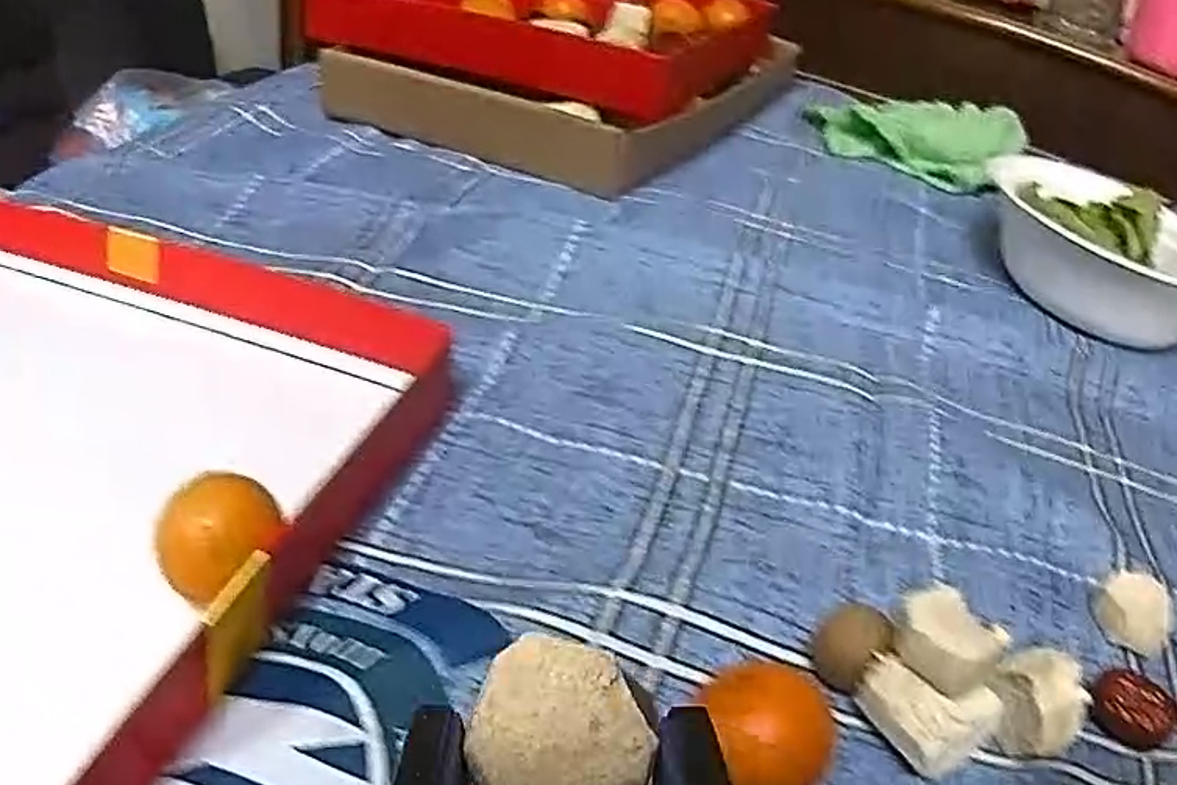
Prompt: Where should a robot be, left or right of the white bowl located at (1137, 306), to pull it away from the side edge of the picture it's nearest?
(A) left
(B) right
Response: A

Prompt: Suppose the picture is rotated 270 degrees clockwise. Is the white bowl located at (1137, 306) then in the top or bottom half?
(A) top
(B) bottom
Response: A

